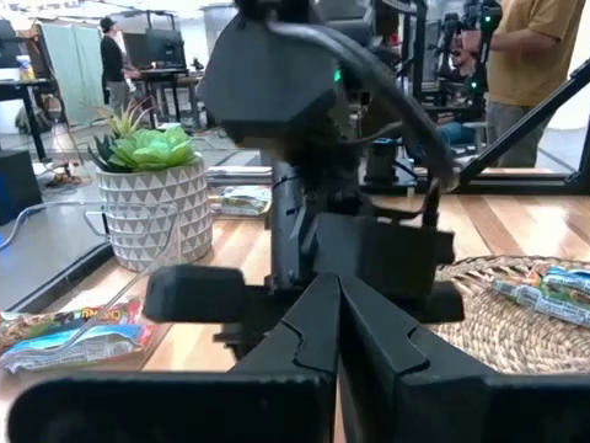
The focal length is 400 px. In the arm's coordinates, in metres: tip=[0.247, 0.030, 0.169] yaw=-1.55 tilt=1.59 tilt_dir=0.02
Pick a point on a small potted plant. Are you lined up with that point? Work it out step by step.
Small potted plant: at (146, 159)
Going straight down, the gripper lands: below the picture
Gap right in the picture ≈ -0.193 m
Gap up in the picture ≈ 0.352 m
Picture right, in the arm's axes = (cos(yaw), sin(yaw)) = (cos(-1.55), sin(-1.55)) = (0.021, -1.000)
Picture up, in the arm's axes = (-sin(yaw), cos(yaw)) = (1.000, 0.021)
Move = gap right × picture right + gap up × picture up = -0.193 × (0.021, -1.000) + 0.352 × (1.000, 0.021) = (0.348, 0.200) m
New position = tip + move = (0.247, 0.030) + (0.348, 0.200) = (0.595, 0.230) m
Length of the move = √(0.348² + 0.200²) = 0.401 m
Lined up (within 0.02 m)? 0.401 ≥ 0.02, so no
